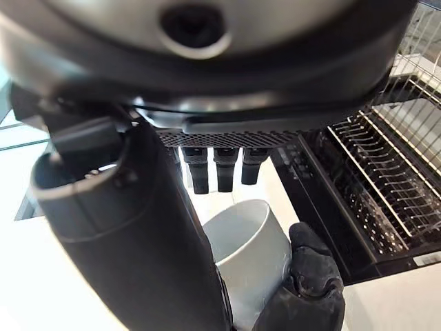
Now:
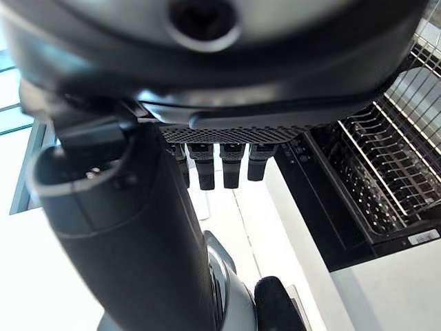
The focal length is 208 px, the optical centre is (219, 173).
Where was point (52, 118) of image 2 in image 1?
moved
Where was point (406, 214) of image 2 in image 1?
[410, 234]
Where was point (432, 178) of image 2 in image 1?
[435, 201]
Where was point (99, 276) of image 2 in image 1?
on the gripper
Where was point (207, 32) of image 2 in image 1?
moved
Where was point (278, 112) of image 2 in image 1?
on the gripper
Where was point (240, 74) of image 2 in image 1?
moved
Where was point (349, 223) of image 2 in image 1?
[351, 240]
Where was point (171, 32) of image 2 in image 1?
moved
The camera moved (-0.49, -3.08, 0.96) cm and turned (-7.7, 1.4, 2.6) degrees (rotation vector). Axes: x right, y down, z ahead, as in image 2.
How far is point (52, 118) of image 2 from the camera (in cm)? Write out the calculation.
In image 1: it moved, so can't triangulate
Depth by eye ≈ 4.8 cm
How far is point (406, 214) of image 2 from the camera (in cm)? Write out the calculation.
In image 1: (410, 234)
Lens distortion: small
With the camera's turn undone = (410, 234) rotated by (7.7, -1.4, -2.6) degrees = (398, 196)
Parallax in y = 196 − 214 = -18 px
Pixels from centre = 196 − 173 = 23 px
Depth = (focal length × move down − pixels from centre × move ahead) / parallax = (208 × (-3.08) − 23 × 0.96) / (-18) = (-640.64 − 22.08) / (-18) = -662.72 / (-18) = 36.8 cm
